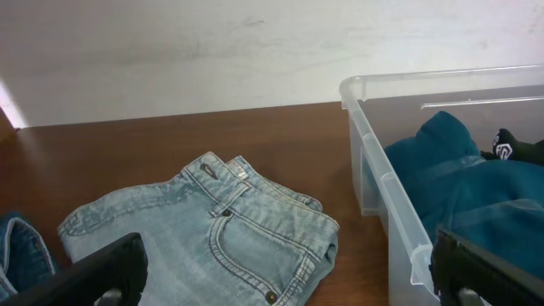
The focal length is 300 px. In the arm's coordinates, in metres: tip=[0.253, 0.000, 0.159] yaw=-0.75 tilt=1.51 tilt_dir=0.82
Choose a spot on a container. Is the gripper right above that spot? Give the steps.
Container: pixel (533, 107)
Where the gripper would land: below the image
Gap right in the image ≈ 0.295 m
Gap up in the image ≈ 0.271 m
Image right, in the arm's axes = (cos(yaw), sin(yaw)) = (cos(-0.75), sin(-0.75)) = (0.732, -0.682)
Image up, in the arm's axes = (-sin(yaw), cos(yaw)) = (0.682, 0.732)
Move = gap right × image right + gap up × image up = 0.295 × (0.732, -0.682) + 0.271 × (0.682, 0.732) = (0.401, -0.003) m
New position = tip + move = (0.253, 0.000) + (0.401, -0.003) = (0.654, -0.003) m
Distance to move = √(0.401² + (-0.003)²) = 0.401 m
Lined up (within 0.02 m)? 0.401 ≥ 0.02, so no
